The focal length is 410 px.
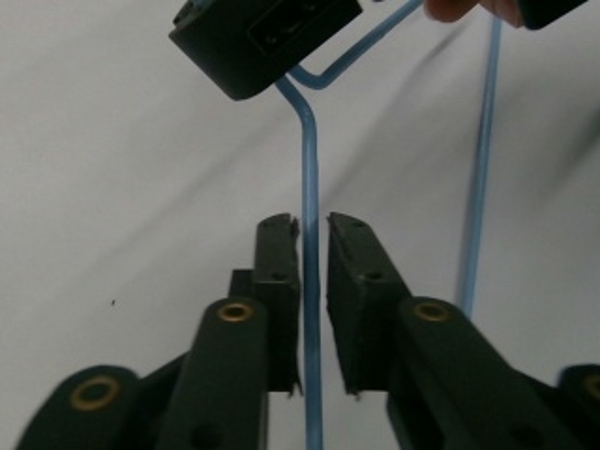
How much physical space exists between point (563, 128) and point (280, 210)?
0.141 m

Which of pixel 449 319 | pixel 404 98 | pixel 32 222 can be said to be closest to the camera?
pixel 449 319

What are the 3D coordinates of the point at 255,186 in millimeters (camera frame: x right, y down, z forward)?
(-20, -17, 184)

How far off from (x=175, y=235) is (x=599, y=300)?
0.562 feet

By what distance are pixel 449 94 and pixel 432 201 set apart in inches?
2.50

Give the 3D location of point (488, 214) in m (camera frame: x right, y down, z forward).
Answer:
(0.080, -0.004, 0.181)

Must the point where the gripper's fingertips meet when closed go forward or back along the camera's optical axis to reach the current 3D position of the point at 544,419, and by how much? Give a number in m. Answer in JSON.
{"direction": "back", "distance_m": 0.066}

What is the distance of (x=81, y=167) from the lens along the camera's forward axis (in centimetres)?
18.5

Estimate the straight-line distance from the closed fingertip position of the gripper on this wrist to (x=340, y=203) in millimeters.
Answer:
72

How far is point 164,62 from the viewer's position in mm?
215

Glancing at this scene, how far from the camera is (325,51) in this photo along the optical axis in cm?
21.9

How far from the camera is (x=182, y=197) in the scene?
18.0 centimetres

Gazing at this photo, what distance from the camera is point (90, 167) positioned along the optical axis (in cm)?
18.5

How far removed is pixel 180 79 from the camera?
0.689 ft

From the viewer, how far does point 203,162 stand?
0.618 ft

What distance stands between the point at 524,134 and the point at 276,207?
0.403 ft

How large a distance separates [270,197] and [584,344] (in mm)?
133

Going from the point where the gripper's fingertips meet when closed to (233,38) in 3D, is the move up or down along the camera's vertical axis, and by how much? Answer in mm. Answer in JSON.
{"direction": "up", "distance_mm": 51}

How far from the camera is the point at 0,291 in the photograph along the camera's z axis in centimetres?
15.8

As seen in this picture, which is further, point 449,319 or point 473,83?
point 473,83

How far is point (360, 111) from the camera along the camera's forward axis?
20.4cm

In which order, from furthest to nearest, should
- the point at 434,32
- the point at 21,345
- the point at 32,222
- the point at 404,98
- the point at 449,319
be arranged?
the point at 434,32 → the point at 404,98 → the point at 32,222 → the point at 21,345 → the point at 449,319

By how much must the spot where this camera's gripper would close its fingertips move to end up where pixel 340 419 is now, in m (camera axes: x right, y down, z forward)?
(0.013, 0.062, 0.032)

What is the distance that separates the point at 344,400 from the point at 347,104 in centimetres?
13.7

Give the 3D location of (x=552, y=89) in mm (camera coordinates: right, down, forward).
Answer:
(125, -68, 212)

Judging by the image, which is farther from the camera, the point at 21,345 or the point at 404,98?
the point at 404,98

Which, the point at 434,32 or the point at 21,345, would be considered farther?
the point at 434,32
